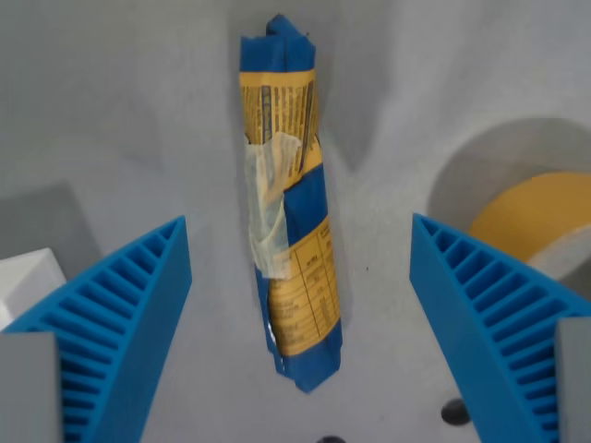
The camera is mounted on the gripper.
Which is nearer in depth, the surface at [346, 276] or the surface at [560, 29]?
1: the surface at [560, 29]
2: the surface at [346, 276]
1

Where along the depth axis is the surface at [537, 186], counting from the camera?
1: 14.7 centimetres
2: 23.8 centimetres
2

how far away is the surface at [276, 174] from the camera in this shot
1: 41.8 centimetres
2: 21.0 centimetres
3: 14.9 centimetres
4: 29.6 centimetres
2

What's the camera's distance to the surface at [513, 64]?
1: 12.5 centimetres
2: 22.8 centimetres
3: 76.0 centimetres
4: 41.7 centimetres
2

